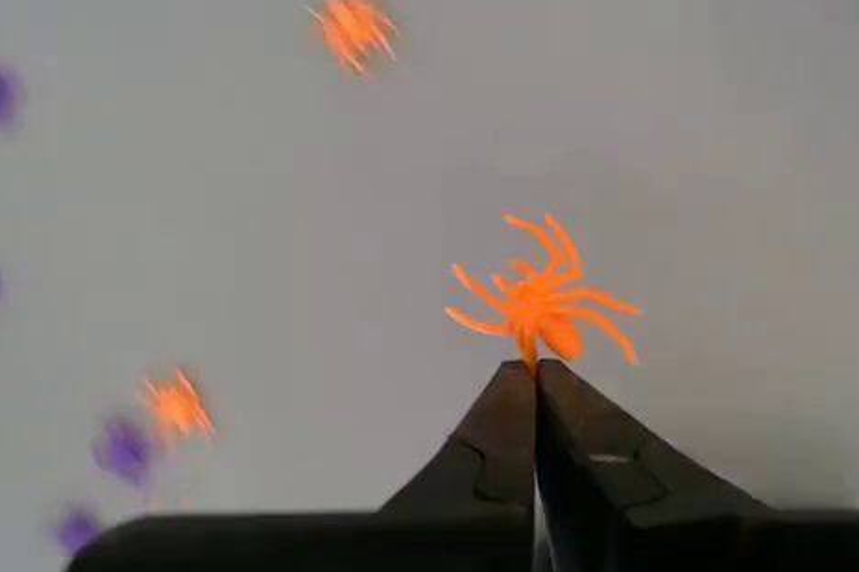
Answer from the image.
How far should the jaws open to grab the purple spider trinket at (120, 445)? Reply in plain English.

The purple spider trinket at (120, 445) is roughly 26 mm across.

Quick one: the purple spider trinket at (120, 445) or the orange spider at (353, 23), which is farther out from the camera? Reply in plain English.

Given the orange spider at (353, 23) and the purple spider trinket at (120, 445), the farther one from the lens is the purple spider trinket.

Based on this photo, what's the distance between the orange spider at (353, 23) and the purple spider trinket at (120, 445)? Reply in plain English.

The purple spider trinket at (120, 445) lies at a distance from the orange spider at (353, 23) of about 210 mm.

